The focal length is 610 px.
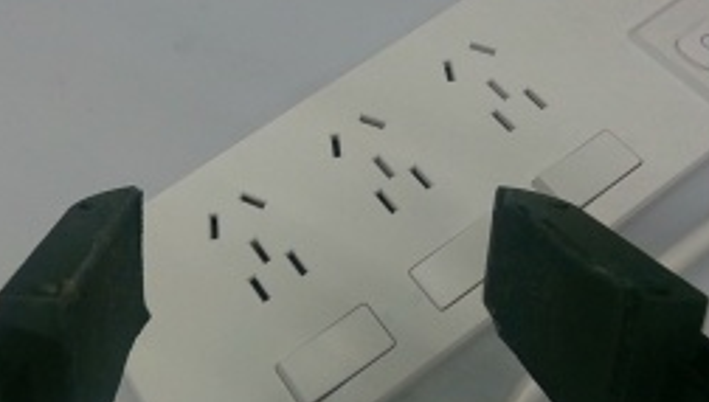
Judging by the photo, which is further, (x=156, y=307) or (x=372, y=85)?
(x=372, y=85)

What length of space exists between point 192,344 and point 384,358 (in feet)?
0.166

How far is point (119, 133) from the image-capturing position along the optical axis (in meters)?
0.215

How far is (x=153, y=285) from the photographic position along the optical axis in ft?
0.548

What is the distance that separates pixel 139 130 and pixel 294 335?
0.338ft

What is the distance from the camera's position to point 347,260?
0.561ft

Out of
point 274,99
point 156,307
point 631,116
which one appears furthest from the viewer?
point 274,99

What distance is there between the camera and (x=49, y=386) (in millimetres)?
66

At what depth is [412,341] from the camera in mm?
163

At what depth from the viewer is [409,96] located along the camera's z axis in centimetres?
19.3

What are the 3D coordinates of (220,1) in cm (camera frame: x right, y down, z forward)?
(-5.4, -8.1, 24.0)

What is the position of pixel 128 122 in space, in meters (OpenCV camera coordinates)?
(-0.084, -0.029, 0.217)

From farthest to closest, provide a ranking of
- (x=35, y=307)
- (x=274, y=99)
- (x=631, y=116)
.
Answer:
1. (x=274, y=99)
2. (x=631, y=116)
3. (x=35, y=307)

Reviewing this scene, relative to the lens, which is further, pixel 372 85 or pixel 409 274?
pixel 372 85

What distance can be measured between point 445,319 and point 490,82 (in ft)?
0.247

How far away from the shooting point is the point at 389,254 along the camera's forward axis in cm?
17.2

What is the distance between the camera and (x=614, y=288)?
0.077 m

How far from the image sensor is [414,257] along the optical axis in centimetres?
17.2

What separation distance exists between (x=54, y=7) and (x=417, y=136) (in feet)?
0.542

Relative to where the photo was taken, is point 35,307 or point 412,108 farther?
point 412,108

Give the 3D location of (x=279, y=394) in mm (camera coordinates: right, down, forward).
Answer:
(-19, 50, 156)
